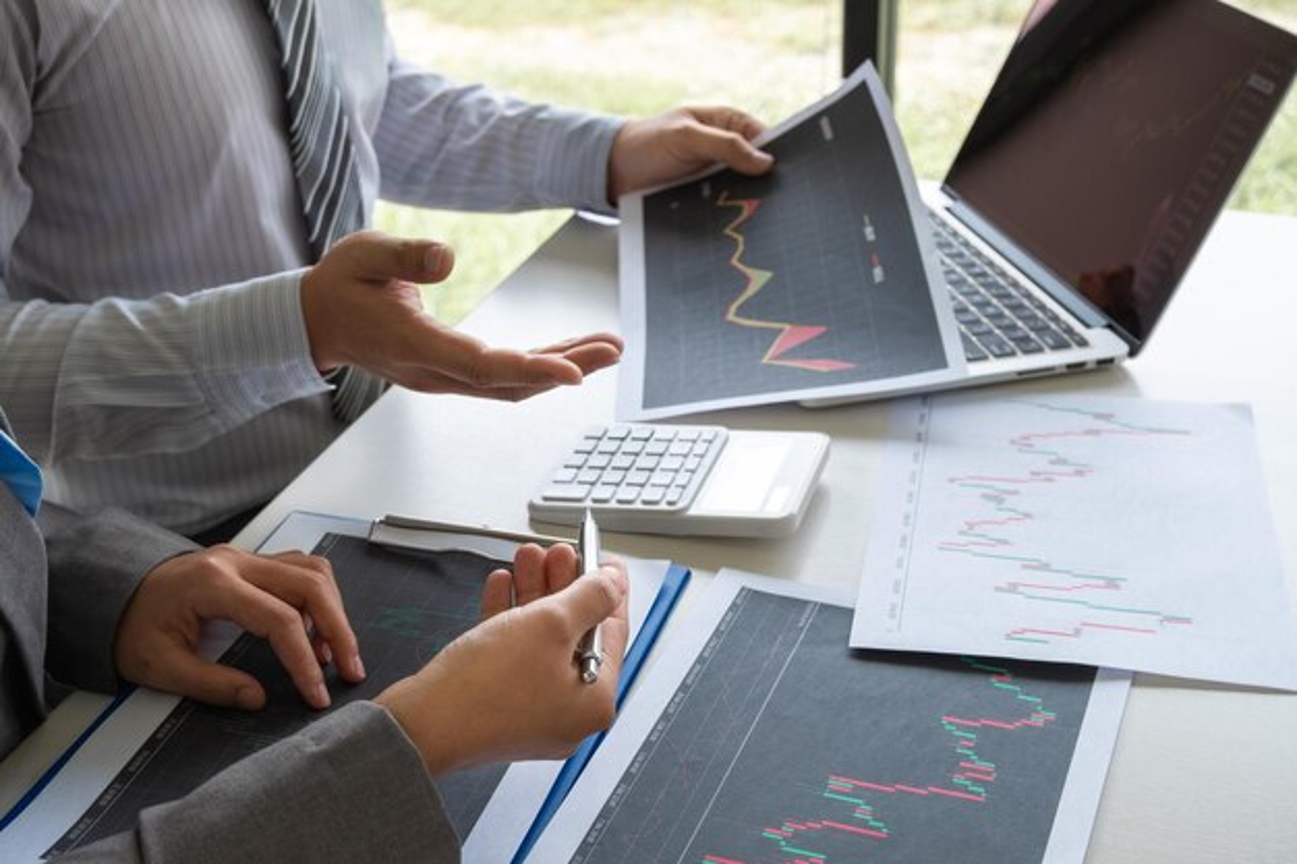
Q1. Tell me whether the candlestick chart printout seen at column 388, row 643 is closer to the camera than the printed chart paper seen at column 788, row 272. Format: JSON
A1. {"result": true}

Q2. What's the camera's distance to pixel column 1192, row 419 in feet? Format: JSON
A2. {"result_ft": 4.1}

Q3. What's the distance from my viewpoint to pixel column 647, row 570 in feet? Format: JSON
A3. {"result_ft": 3.7}

